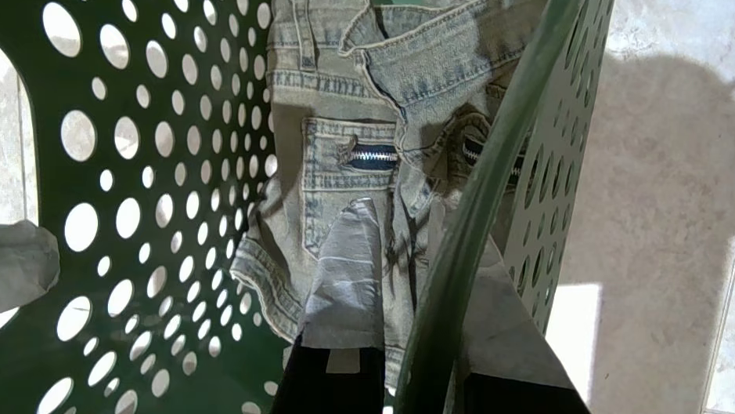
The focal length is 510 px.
Operator: How far apart, point to point, are the spot at pixel (668, 353) and the spot at pixel (641, 103)? I need it in centimetres. Number only.
Robot: 20.9
Operator: What depth would a depth sensor at the camera report for the spot at pixel (409, 146)? I need it in centimetres. Number only.
Robot: 37.8
Operator: Estimate the camera's range to the spot at pixel (610, 187). I need it in centimetres. Number only.
Robot: 42.5
Operator: Tell me how far into the scene the spot at pixel (643, 41) sits, measured from the camera. I need it in centimetres. Number only.
Robot: 41.3
Operator: Looking at this photo, what's the depth of the spot at pixel (668, 353)? I need it in centimetres. Number only.
Robot: 42.2
